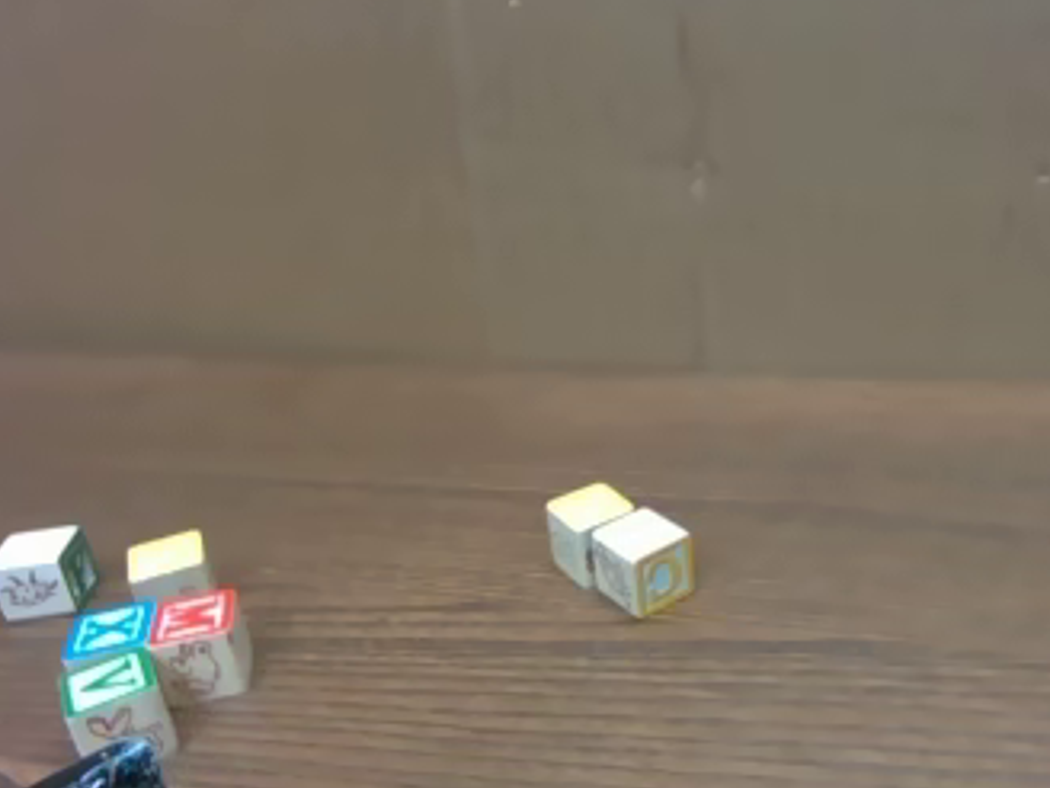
(1) So how far away from us is the whitish block located at (645, 555) in this picture? Roughly is fine. Spell it out.
Solution: forty-two centimetres
(2) How wide does the hand have to open to take the whitish block located at (645, 555)? Roughly is fine. Spell it out.
Solution: four centimetres
